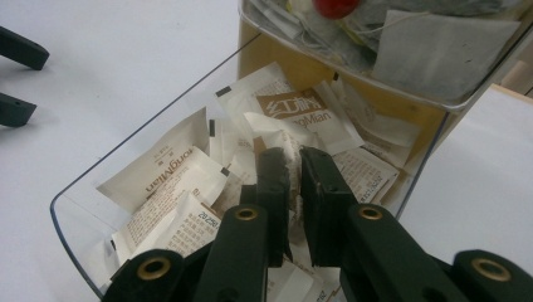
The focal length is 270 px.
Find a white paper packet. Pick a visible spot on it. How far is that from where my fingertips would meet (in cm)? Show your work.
Where the fingertips would meet: pixel (287, 166), depth: about 11.2 cm
White paper packet: pixel (133, 184), depth: about 14.2 cm
Forward = object depth - fingertip depth = 14.2 - 11.2 = 3.0 cm
Right of the fingertips: about -7.8 cm
Down from the fingertips: about 1.1 cm
Total distance = sqrt(forward^2 + right^2 + down^2) = sqrt(3.0^2 + (-7.8)^2 + 1.1^2) = 8.4 cm
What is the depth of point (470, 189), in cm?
22.3
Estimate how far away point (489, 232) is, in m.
0.198
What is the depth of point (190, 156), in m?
0.162
